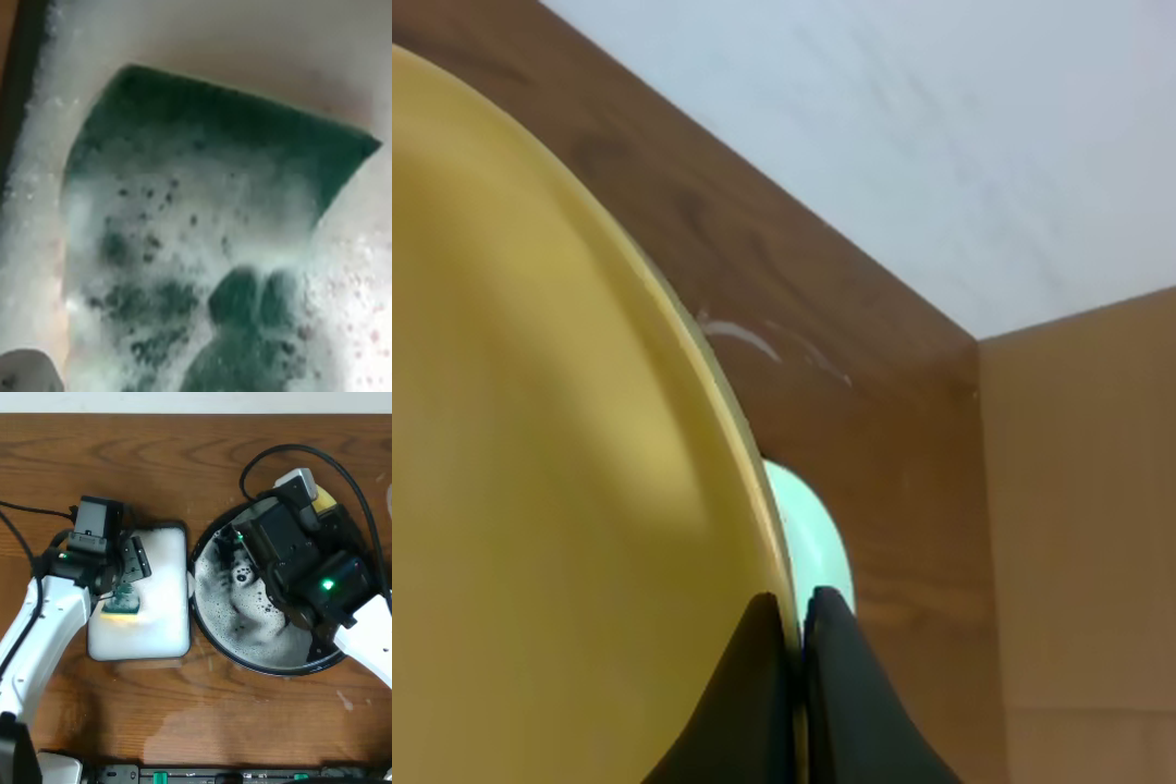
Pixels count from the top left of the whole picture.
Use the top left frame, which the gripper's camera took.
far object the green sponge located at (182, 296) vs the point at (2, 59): the point at (2, 59)
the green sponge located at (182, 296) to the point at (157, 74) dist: 5.2 centimeters
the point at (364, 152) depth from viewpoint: 16.8 centimeters
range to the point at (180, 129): 16.4 centimeters
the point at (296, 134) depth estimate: 16.6 centimeters
